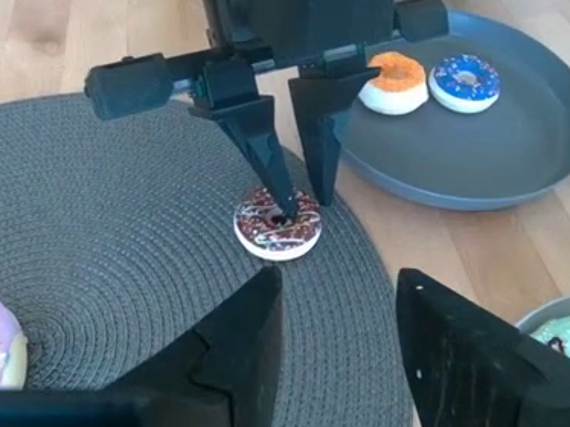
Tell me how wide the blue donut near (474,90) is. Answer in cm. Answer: About 4.6 centimetres.
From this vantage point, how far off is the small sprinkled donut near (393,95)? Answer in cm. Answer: About 33.0 centimetres.
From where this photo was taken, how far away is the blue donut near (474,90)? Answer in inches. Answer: About 13.4 inches.
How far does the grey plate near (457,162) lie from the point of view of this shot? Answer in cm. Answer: About 32.1 centimetres.
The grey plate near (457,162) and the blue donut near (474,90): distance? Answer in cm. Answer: About 5.8 centimetres.
